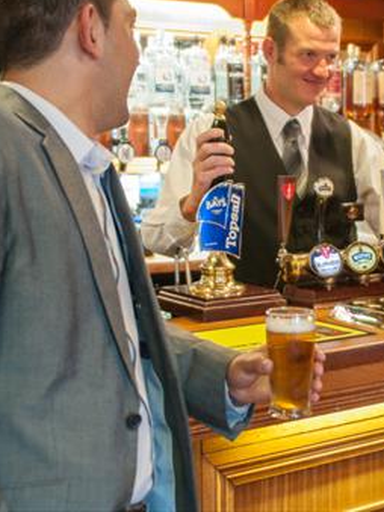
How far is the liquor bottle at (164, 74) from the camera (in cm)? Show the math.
Opposite edges: (162, 31), (168, 107)
Physical size: about 36.7 cm
Apparent size = sqrt((168 - 162)^2 + (107 - 31)^2) = 76 px
Focal length: about 930 px
Depth = focal length * physical size / apparent size = 930 * 36.7 / 76 = 449.1 cm
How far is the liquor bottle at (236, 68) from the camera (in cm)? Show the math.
Opposite edges: (235, 41), (235, 102)
Physical size: about 30.4 cm
Apparent size = 102 - 41 = 61 px
Depth = focal length * physical size / apparent size = 930 * 30.4 / 61 = 463.5 cm
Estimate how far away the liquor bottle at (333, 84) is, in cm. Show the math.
Opposite edges: (339, 53), (332, 112)
Physical size: about 31.3 cm
Apparent size = sqrt((339 - 332)^2 + (112 - 53)^2) = 59 px
Depth = focal length * physical size / apparent size = 930 * 31.3 / 59 = 493.4 cm
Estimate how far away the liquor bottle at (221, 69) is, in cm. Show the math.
Opposite edges: (220, 36), (220, 101)
Physical size: about 32.2 cm
Apparent size = 101 - 36 = 65 px
Depth = focal length * physical size / apparent size = 930 * 32.2 / 65 = 460.7 cm
